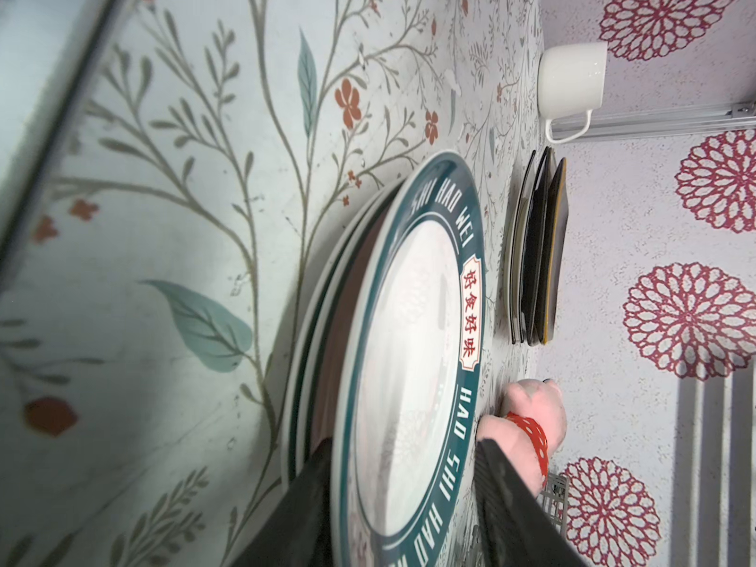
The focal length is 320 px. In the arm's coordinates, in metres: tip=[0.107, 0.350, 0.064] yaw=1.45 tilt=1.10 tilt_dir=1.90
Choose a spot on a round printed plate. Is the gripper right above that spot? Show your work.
Round printed plate: pixel (405, 424)
Going straight down, the gripper lands at: (296, 417)
Error right in the picture ≈ 0.061 m
Error up in the picture ≈ -0.027 m
Picture right, in the arm's axes = (cos(yaw), sin(yaw)) = (cos(1.45), sin(1.45)) = (0.121, 0.993)
Picture up, in the arm's axes = (-sin(yaw), cos(yaw)) = (-0.993, 0.121)
Move = error right × picture right + error up × picture up = 0.061 × (0.121, 0.993) + (-0.027) × (-0.993, 0.121) = (0.034, 0.057) m
Target = tip + move = (0.107, 0.350) + (0.034, 0.057) = (0.141, 0.407) m
Length of the move = √(0.034² + 0.057²) = 0.066 m
Lined up (within 0.02 m)? 0.066 ≥ 0.02, so no
